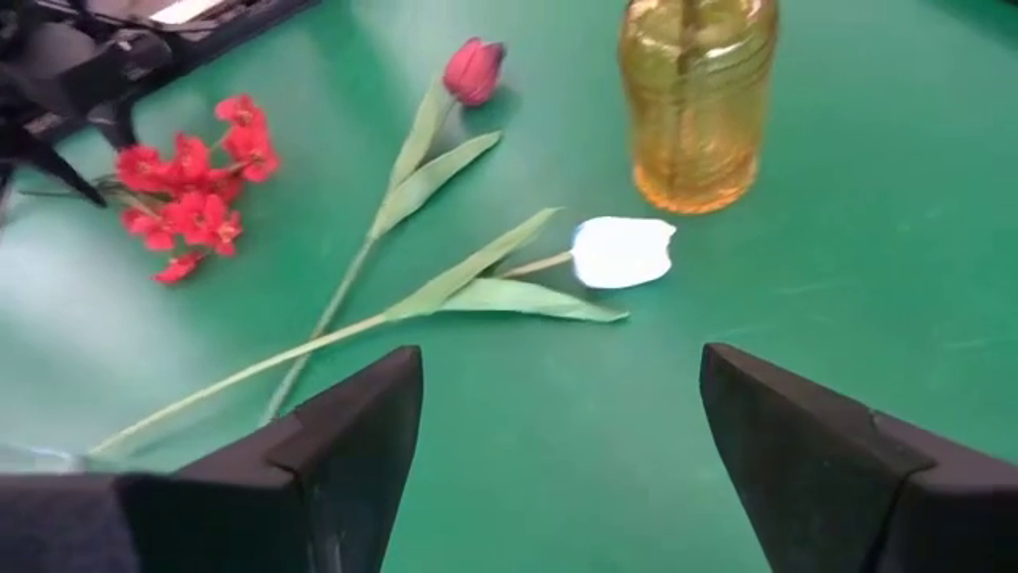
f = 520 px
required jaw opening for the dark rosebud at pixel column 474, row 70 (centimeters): 3
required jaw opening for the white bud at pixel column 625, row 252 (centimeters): 5
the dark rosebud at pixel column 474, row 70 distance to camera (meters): 0.34
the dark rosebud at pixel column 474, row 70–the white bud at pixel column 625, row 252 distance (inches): 7
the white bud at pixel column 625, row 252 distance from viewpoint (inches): 10
